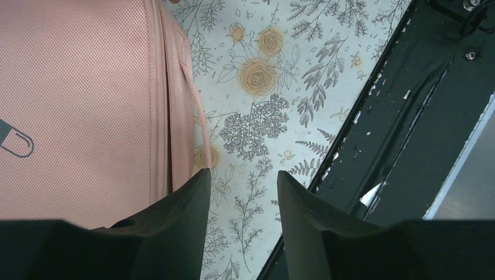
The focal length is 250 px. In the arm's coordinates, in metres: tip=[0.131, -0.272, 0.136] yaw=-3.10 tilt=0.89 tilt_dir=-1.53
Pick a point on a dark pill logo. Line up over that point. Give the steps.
Dark pill logo: at (16, 142)
Where the gripper would land: (246, 161)
Gap right in the picture ~ -0.159 m
Gap up in the picture ~ 0.020 m
Picture right, in the arm's axes = (cos(yaw), sin(yaw)) = (cos(-3.10), sin(-3.10)) = (-0.999, -0.042)
Picture up, in the arm's axes = (-sin(yaw), cos(yaw)) = (0.042, -0.999)
Move = gap right * picture right + gap up * picture up = -0.159 * (-0.999, -0.042) + 0.020 * (0.042, -0.999) = (0.160, -0.013) m
Target = tip + move = (0.131, -0.272) + (0.160, -0.013) = (0.291, -0.285) m
Distance to move = sqrt(0.160**2 + (-0.013)**2) = 0.161 m
Already lined up (within 0.02 m)? 0.161 >= 0.02, so no
